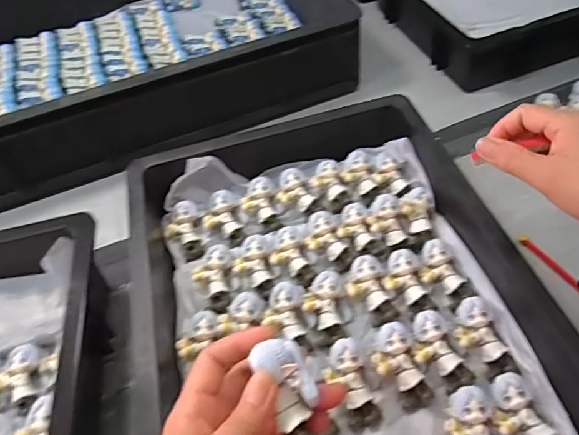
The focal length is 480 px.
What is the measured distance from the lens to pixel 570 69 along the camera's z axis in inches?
27.06

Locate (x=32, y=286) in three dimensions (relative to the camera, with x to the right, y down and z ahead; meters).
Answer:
(-0.242, 0.062, 0.483)

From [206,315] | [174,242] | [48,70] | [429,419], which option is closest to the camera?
[429,419]

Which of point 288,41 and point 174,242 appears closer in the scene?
point 174,242

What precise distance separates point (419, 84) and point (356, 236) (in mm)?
324

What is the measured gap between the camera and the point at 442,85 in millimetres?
677

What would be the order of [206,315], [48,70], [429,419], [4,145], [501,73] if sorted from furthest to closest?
[48,70] → [501,73] → [4,145] → [206,315] → [429,419]

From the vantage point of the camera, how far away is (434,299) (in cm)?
44.3

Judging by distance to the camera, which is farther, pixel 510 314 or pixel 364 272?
pixel 364 272

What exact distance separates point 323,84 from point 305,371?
0.48m

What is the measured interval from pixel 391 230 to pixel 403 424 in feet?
0.56

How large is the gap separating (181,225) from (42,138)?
225 millimetres

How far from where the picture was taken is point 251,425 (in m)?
0.27

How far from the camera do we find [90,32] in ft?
2.56

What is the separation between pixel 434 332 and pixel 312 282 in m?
0.11

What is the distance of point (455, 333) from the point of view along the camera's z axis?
0.40 m

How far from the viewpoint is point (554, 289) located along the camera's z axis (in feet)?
1.56

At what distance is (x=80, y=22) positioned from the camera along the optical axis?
80.2 cm

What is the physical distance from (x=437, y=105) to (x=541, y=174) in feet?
1.25

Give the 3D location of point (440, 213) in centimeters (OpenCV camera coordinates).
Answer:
(15.4, -0.5, 48.2)

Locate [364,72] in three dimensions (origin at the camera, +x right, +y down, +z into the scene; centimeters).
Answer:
(11.1, -21.2, 68.4)

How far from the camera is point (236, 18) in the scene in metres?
0.77

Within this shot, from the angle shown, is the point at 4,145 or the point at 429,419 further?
the point at 4,145
